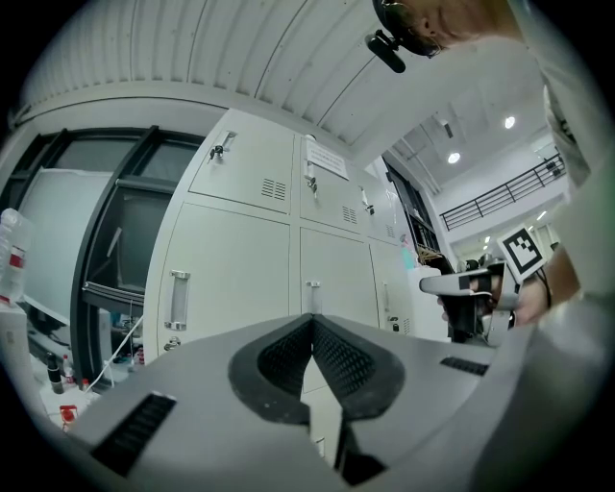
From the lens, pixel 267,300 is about 29 centimetres away.
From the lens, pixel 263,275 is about 30 centimetres away.
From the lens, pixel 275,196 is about 38 centimetres away.
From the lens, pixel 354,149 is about 153 centimetres away.
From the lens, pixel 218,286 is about 25 centimetres away.
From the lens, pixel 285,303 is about 30 centimetres away.
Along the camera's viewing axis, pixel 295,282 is 33 centimetres out.
